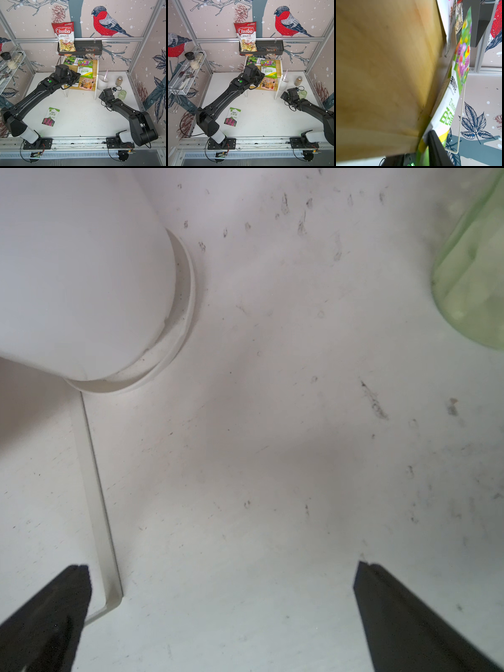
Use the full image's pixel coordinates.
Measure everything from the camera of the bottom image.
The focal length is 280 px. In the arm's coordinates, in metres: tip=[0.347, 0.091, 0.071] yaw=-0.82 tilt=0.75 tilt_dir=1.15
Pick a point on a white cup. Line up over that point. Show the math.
White cup: pixel (12, 264)
Where the gripper would land: (262, 542)
Offset right in the picture ≈ -0.056 m
Offset up in the picture ≈ 0.093 m
Picture right, in the arm's axes = (cos(yaw), sin(yaw)) = (cos(-0.82), sin(-0.82)) = (0.682, -0.731)
Picture up, in the arm's axes = (-sin(yaw), cos(yaw)) = (0.731, 0.682)
Move = offset right × picture right + offset up × picture up = -0.056 × (0.682, -0.731) + 0.093 × (0.731, 0.682) = (0.030, 0.104) m
Target = tip + move = (0.347, 0.091) + (0.030, 0.104) = (0.377, 0.195) m
Distance to move = √(0.030² + 0.104²) = 0.108 m
Lined up before moving (within 0.02 m)? 0.108 ≥ 0.02, so no
